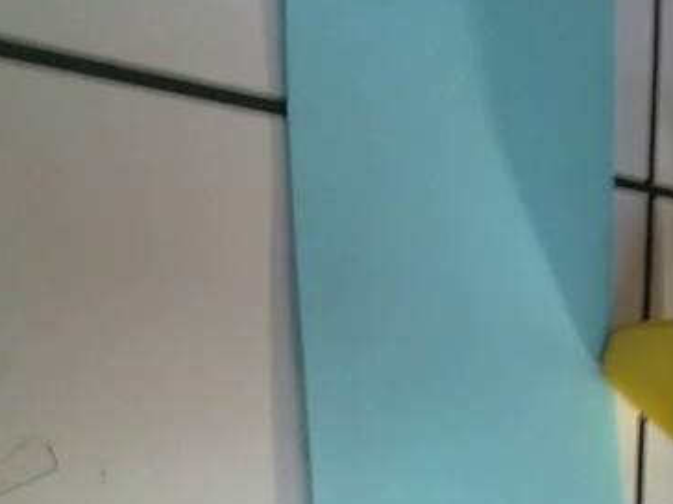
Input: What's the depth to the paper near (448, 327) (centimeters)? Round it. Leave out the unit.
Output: 17
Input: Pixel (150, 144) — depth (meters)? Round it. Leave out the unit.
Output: 0.14
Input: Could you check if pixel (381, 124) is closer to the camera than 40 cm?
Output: Yes.
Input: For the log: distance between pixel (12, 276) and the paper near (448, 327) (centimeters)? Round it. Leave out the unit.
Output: 9
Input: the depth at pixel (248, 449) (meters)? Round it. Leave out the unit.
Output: 0.15
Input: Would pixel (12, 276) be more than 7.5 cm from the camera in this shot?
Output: Yes.
